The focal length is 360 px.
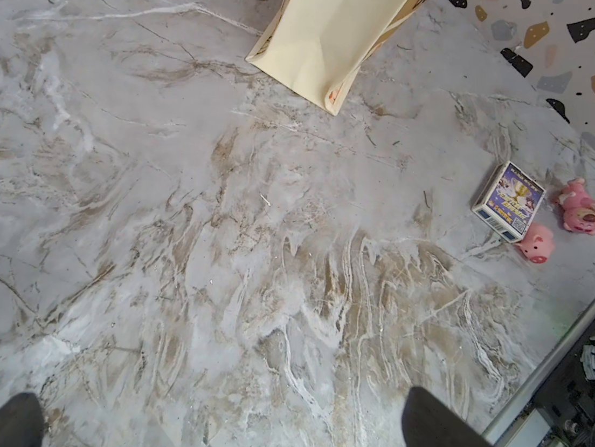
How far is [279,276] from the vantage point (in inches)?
15.63

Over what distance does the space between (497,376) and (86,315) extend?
1.428 feet

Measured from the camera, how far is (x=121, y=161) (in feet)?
1.218

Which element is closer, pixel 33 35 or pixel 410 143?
pixel 33 35

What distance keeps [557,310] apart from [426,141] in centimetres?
24.2

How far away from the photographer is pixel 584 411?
457mm

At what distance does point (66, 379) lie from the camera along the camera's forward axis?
11.50 inches

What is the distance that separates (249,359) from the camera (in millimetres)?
358

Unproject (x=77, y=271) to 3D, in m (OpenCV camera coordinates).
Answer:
(-0.215, 0.045, 0.321)

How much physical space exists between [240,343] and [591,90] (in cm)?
68.3

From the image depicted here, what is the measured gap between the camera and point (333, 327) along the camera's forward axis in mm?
401

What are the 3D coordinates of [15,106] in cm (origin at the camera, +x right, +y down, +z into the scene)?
(-31.5, -12.2, 34.5)

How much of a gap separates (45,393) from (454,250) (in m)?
0.464

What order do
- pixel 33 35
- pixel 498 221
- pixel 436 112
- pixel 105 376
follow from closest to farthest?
pixel 105 376 < pixel 33 35 < pixel 498 221 < pixel 436 112

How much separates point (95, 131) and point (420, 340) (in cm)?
41.9

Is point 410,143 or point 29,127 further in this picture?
point 410,143

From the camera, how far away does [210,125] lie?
0.427 m

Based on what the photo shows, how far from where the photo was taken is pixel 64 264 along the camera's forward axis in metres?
0.318

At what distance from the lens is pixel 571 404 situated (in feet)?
1.506

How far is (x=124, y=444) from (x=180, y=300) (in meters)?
0.122

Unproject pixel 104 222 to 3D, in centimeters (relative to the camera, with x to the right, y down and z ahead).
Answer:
(-20.1, -0.1, 34.5)

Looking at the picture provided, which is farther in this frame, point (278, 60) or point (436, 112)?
point (436, 112)

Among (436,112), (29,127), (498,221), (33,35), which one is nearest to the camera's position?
(29,127)
